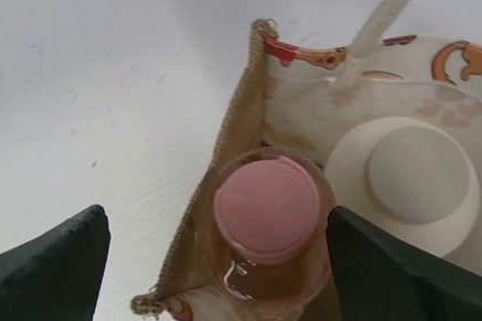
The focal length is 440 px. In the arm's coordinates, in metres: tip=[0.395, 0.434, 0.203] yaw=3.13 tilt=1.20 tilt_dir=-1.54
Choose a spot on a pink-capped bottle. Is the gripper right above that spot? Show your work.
Pink-capped bottle: pixel (267, 208)
Where the gripper would land: (217, 214)
Offset right in the picture ≈ 0.017 m
Offset up in the picture ≈ -0.004 m
Picture right, in the arm's axes = (cos(yaw), sin(yaw)) = (cos(3.13), sin(3.13)) = (-1.000, 0.012)
Picture up, in the arm's axes = (-sin(yaw), cos(yaw)) = (-0.012, -1.000)
Move = offset right * picture right + offset up * picture up = 0.017 * (-1.000, 0.012) + (-0.004) * (-0.012, -1.000) = (-0.017, 0.004) m
New position = tip + move = (0.395, 0.434) + (-0.017, 0.004) = (0.378, 0.438) m
Length of the move = sqrt((-0.017)^2 + 0.004^2) = 0.017 m
Lined up (within 0.02 m)? 0.017 < 0.02, so yes
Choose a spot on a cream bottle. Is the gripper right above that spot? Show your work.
Cream bottle: pixel (403, 176)
Where the gripper would land: (217, 214)
Offset right in the picture ≈ 0.070 m
Offset up in the picture ≈ 0.018 m
Picture right, in the arm's axes = (cos(yaw), sin(yaw)) = (cos(3.13), sin(3.13)) = (-1.000, 0.012)
Picture up, in the arm's axes = (-sin(yaw), cos(yaw)) = (-0.012, -1.000)
Move = offset right * picture right + offset up * picture up = 0.070 * (-1.000, 0.012) + 0.018 * (-0.012, -1.000) = (-0.070, -0.017) m
New position = tip + move = (0.395, 0.434) + (-0.070, -0.017) = (0.325, 0.417) m
Length of the move = sqrt((-0.070)^2 + (-0.017)^2) = 0.072 m
Lined up (within 0.02 m)? 0.072 >= 0.02, so no
